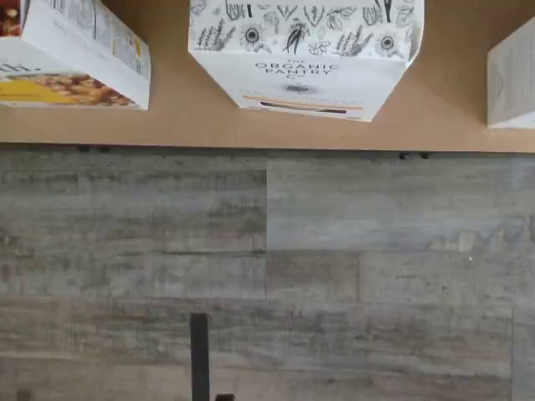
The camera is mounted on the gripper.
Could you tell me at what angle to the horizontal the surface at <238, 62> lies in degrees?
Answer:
87 deg
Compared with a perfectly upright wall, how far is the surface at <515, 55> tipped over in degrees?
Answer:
1 deg
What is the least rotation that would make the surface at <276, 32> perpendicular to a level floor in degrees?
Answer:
79 deg
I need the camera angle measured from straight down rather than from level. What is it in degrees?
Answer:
6 deg
